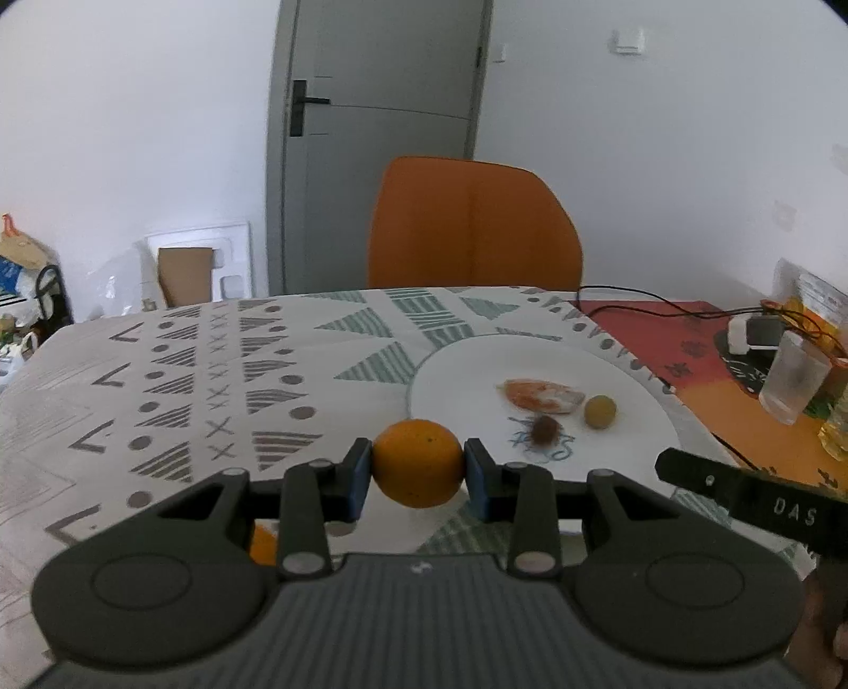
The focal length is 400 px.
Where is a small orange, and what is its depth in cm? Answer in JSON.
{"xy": [416, 458], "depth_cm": 13.2}
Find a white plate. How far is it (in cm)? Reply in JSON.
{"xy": [455, 391], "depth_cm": 30.0}
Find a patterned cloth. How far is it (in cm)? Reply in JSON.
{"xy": [122, 412], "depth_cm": 25.1}
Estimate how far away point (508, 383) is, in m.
0.325
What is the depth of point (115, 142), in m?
1.027
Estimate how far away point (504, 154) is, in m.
1.416
